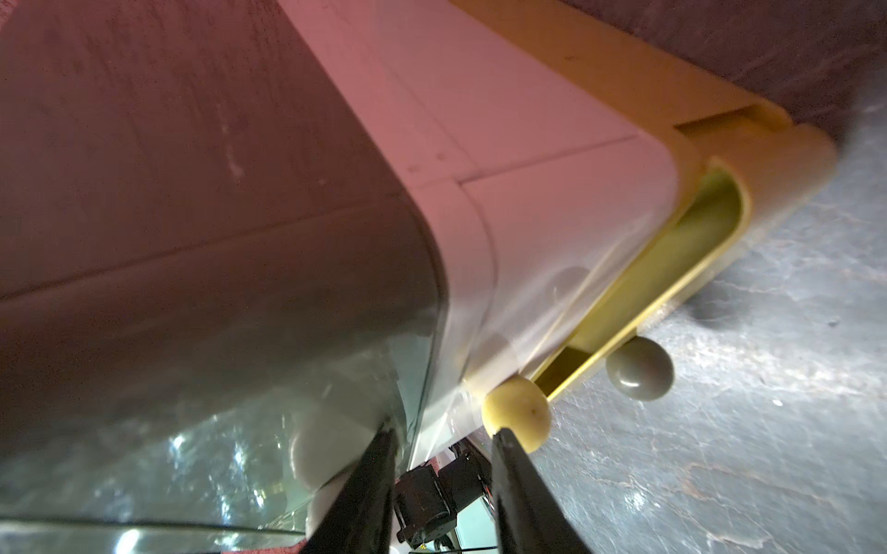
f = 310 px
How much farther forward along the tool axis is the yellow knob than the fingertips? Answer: around 1.1 inches
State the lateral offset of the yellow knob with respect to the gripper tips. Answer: right by 1.2 inches
